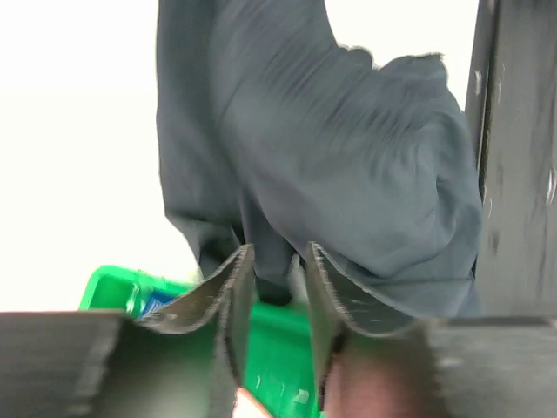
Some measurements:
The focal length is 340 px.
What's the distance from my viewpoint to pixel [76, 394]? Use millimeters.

29mm

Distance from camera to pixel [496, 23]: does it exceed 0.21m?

yes

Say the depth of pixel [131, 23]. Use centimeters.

47.0cm

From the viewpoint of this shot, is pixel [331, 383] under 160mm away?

yes

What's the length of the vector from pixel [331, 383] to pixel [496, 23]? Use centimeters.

50.0cm

